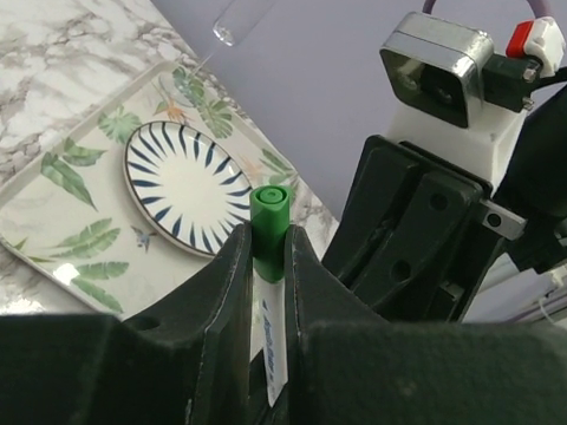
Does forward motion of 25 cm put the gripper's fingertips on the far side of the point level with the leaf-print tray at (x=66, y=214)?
Yes
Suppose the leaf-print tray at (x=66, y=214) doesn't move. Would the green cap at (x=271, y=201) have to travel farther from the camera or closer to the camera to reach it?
Farther
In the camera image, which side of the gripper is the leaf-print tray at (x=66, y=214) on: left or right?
Left
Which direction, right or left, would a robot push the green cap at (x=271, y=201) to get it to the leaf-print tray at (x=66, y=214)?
Left
